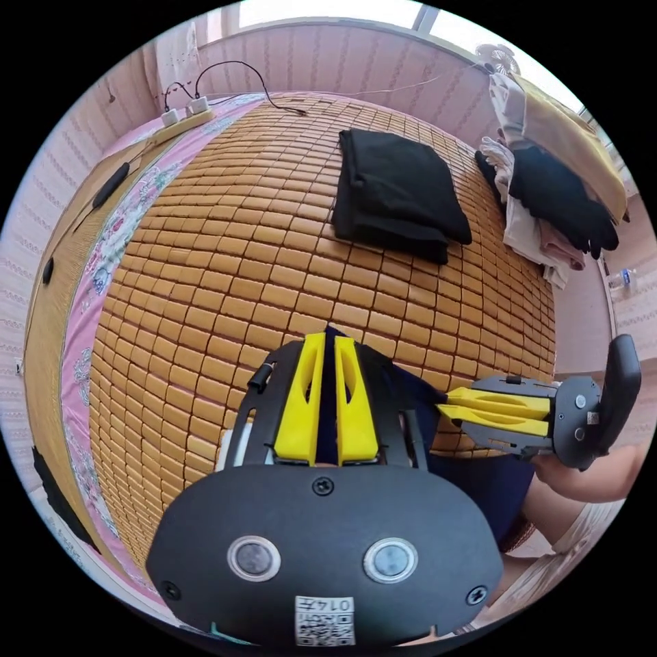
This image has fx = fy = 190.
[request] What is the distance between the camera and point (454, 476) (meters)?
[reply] About 0.233 meters.
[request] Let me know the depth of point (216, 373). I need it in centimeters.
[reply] About 23.7 centimeters.
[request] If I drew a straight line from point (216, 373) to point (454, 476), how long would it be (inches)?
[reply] About 16.3 inches.
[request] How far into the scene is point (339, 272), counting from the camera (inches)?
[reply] About 10.7 inches.
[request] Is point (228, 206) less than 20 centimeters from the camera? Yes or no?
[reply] No.
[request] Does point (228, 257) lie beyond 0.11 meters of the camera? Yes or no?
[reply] Yes.
